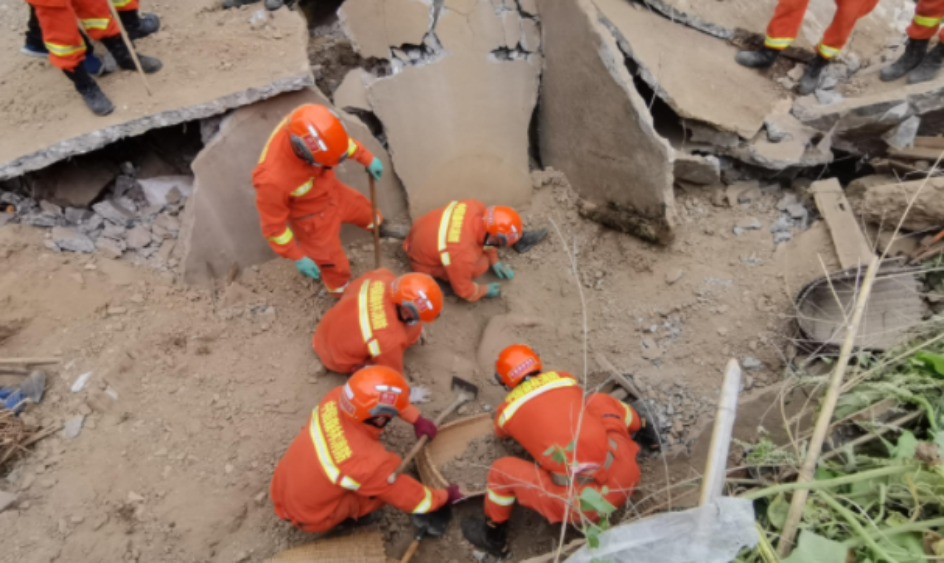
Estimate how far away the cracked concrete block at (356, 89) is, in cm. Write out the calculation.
Edges: (359, 67), (359, 109)
True size ≈ 31.7 cm
Size in pixels = 109 - 67 = 42 px
Focal length ≈ 570 px
Distance from the camera = focal length * true size / size in pixels = 570 * 31.7 / 42 = 430.2 cm
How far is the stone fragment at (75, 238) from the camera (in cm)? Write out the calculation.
Edges: (51, 236), (94, 242)
True size ≈ 29.1 cm
Size in pixels = sqrt((94 - 51)^2 + (242 - 236)^2) = 43 px
Distance from the camera = focal length * true size / size in pixels = 570 * 29.1 / 43 = 385.7 cm
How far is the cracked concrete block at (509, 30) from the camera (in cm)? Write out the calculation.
Edges: (509, 11), (514, 47)
True size ≈ 29.7 cm
Size in pixels = sqrt((514 - 509)^2 + (47 - 11)^2) = 36 px
Distance from the camera = focal length * true size / size in pixels = 570 * 29.7 / 36 = 470.2 cm
